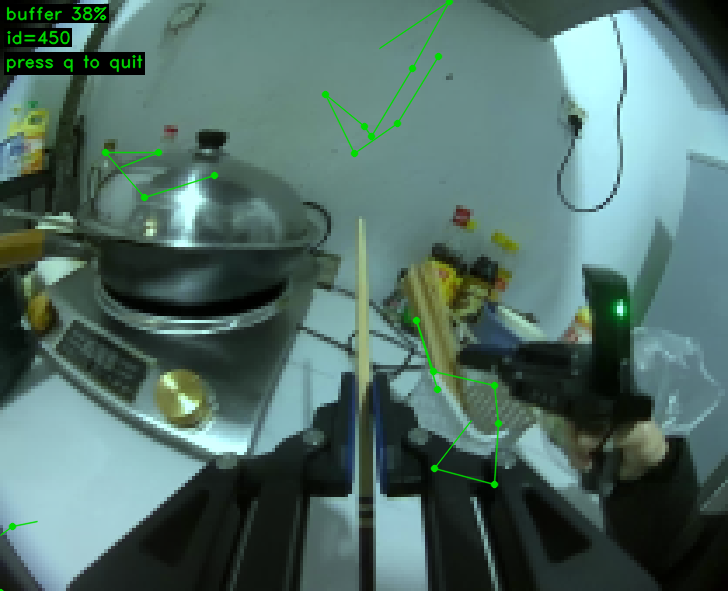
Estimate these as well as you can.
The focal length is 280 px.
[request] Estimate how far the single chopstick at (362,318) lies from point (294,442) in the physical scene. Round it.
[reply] approximately 0.09 m
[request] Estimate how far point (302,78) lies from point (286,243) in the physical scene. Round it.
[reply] approximately 0.44 m
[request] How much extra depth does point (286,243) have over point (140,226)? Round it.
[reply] approximately 0.09 m
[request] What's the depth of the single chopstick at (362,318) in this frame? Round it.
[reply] approximately 0.15 m
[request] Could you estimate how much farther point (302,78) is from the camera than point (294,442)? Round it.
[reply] approximately 0.34 m
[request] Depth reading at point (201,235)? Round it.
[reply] approximately 0.20 m
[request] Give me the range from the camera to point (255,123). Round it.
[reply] approximately 0.46 m
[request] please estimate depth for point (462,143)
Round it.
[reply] approximately 0.48 m
